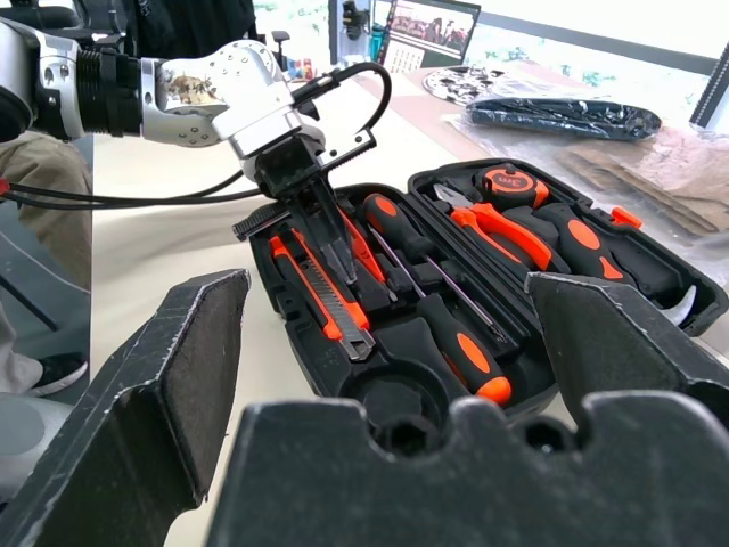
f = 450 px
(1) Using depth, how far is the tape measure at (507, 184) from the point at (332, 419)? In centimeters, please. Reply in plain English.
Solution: Around 39.8 cm.
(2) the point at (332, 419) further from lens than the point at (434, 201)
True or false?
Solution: False
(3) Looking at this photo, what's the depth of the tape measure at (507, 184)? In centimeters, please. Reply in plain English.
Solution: Around 41.0 cm.
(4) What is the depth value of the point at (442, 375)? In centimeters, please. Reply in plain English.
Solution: Maybe 25.8 cm.
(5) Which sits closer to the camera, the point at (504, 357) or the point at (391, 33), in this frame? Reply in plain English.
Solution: Should be the point at (504, 357).
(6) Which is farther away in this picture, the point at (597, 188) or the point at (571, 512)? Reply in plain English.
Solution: the point at (597, 188)
